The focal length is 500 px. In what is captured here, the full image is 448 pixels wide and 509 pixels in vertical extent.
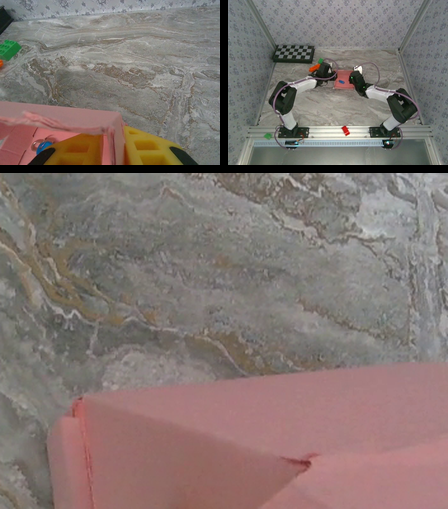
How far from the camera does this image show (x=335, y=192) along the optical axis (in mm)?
288

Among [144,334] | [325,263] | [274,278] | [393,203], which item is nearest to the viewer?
[144,334]

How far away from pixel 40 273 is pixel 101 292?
0.080 ft

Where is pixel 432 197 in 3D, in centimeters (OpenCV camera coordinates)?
(13.3, -9.2, 33.4)

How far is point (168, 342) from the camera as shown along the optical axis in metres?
0.21

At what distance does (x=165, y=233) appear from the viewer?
223 mm

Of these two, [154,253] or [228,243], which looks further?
[228,243]

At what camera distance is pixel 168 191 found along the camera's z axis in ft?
0.76

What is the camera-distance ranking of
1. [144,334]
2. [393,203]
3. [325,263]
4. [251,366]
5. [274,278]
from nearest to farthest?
[144,334], [251,366], [274,278], [325,263], [393,203]

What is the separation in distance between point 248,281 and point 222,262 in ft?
0.05

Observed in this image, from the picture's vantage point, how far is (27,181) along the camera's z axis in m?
0.20

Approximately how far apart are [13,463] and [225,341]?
0.10 m

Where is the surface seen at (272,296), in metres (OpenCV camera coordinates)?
(0.023, -0.021, 0.244)

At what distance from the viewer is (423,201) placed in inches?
12.93

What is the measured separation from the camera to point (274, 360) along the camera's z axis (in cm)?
23.4

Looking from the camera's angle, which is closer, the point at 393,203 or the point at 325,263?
the point at 325,263

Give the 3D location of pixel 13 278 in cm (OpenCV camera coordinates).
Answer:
(-8.0, -2.4, 18.3)

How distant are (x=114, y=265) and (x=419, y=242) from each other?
198mm

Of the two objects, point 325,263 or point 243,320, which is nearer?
point 243,320

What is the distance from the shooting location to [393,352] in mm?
275

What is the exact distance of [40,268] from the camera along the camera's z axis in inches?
7.45

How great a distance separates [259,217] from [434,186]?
5.98 inches

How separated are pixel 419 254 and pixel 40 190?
222mm
